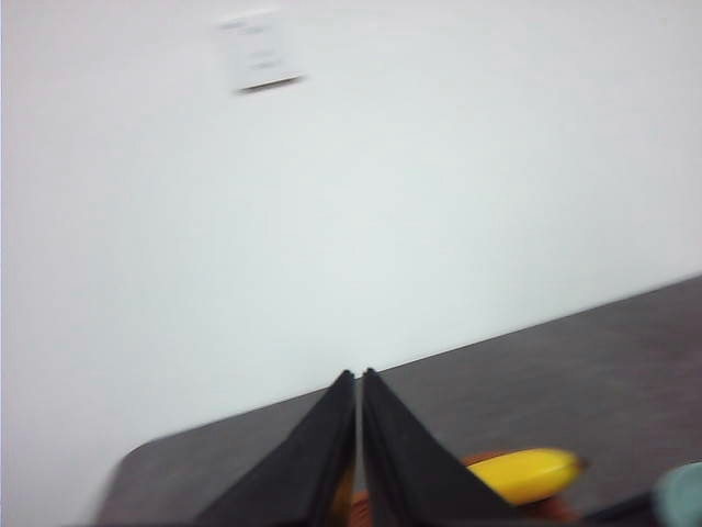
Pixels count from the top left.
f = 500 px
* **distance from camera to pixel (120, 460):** 29.7 inches
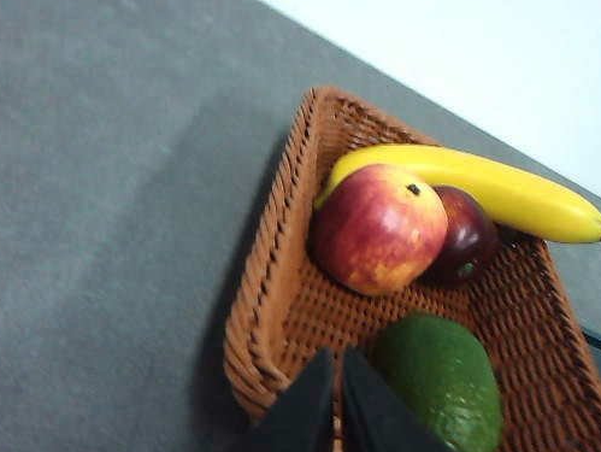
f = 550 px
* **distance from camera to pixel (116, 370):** 9.0 inches
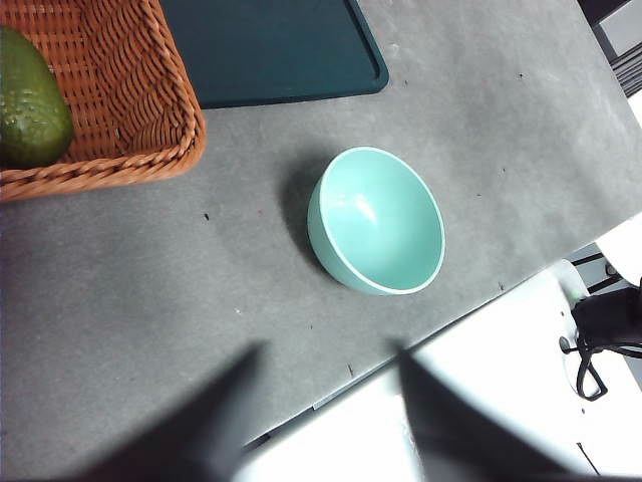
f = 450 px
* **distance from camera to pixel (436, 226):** 15.2 inches
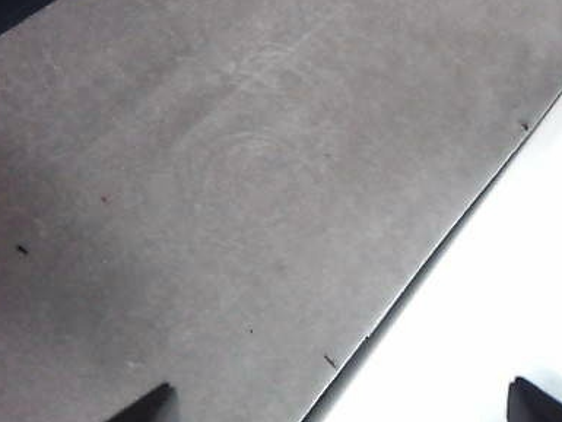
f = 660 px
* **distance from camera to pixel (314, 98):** 15.5 inches
